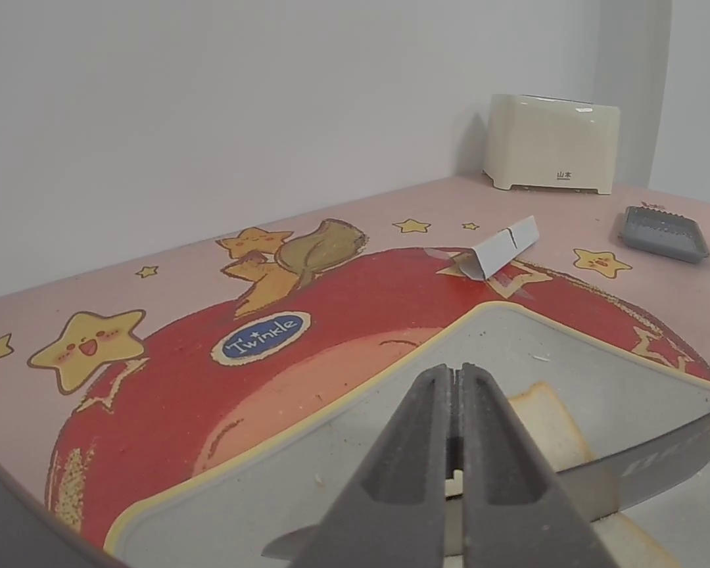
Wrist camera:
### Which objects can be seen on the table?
Toaster, small dark tray, folded white piece, board, bread, blade

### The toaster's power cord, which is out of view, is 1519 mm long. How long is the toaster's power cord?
1519 mm

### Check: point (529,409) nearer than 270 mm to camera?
Yep

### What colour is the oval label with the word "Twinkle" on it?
The oval label is blue with a pale border.

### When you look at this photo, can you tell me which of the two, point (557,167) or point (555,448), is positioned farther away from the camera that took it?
Point (557,167)

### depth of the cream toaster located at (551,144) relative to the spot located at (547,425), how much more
291 mm

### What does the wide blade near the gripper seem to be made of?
Metal

